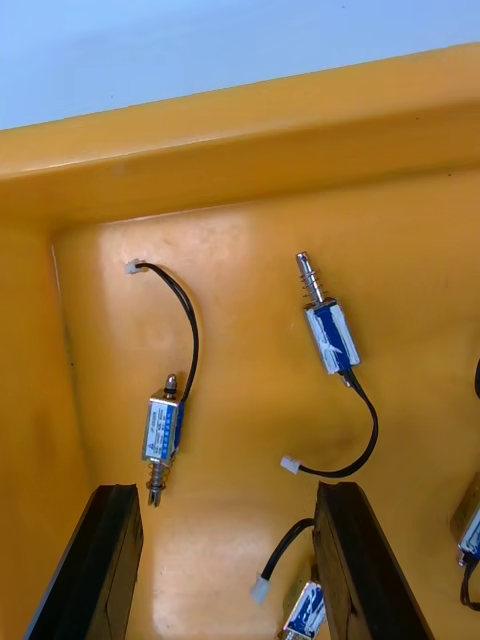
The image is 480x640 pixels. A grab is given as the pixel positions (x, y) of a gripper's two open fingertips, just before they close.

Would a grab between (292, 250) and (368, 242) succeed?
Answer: No

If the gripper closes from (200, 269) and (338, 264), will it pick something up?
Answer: No

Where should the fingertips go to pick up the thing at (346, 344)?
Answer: [[288, 363], [389, 369]]

